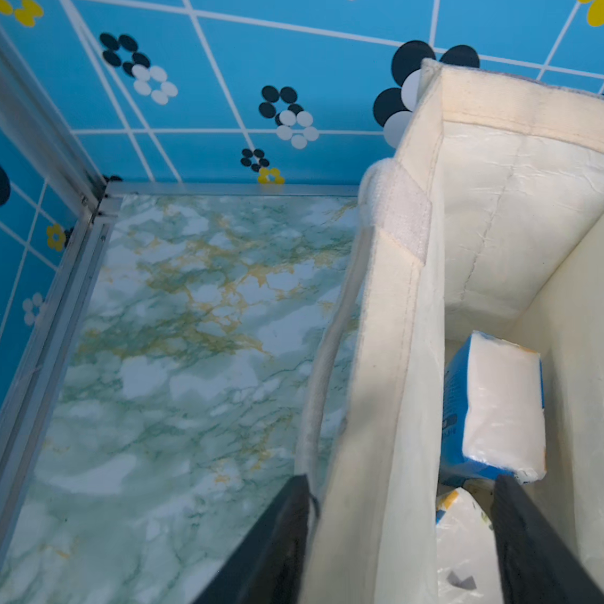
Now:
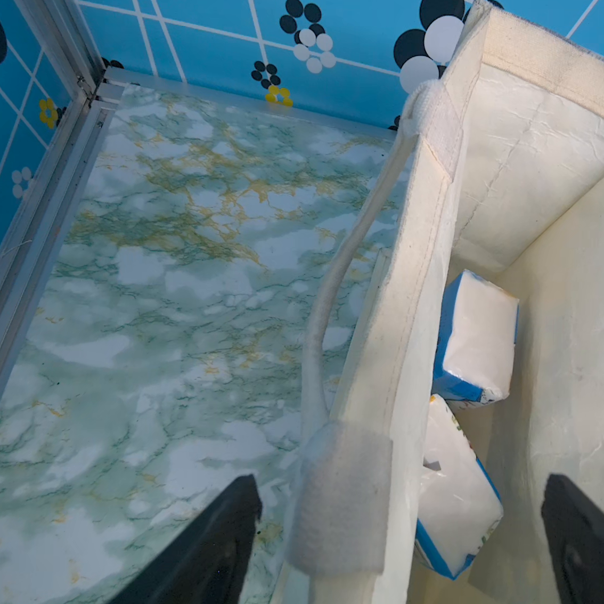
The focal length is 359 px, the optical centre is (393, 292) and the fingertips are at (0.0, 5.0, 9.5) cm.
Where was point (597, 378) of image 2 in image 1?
out of view
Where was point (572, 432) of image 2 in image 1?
out of view
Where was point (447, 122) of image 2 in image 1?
[408, 201]
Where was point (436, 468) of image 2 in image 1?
[470, 587]
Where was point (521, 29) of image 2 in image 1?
[479, 80]
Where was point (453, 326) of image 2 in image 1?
[469, 401]
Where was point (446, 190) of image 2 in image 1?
[418, 276]
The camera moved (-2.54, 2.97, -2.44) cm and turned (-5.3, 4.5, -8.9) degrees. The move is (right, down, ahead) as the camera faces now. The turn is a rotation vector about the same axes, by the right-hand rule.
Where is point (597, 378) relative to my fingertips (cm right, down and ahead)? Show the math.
In image 1: out of view, so can't triangulate
Depth by eye ~ 24.0 cm
Right of the camera ~ 13.6 cm
Down from the camera ~ 5.4 cm
From the fingertips = (right, down, depth) - fingertips = (13.6, 5.4, 24.0) - (0.0, 5.0, 9.5) = (13.6, 0.4, 14.5) cm
Is that point where the fingertips would close? no
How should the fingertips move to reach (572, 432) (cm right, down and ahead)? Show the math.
In image 1: out of view, so can't triangulate
Depth by eye ~ 24.5 cm
Right of the camera ~ 12.2 cm
Down from the camera ~ 9.0 cm
From the fingertips = (right, down, depth) - fingertips = (12.2, 9.0, 24.5) - (0.0, 5.0, 9.5) = (12.2, 4.0, 15.0) cm
Is that point where the fingertips would close? no
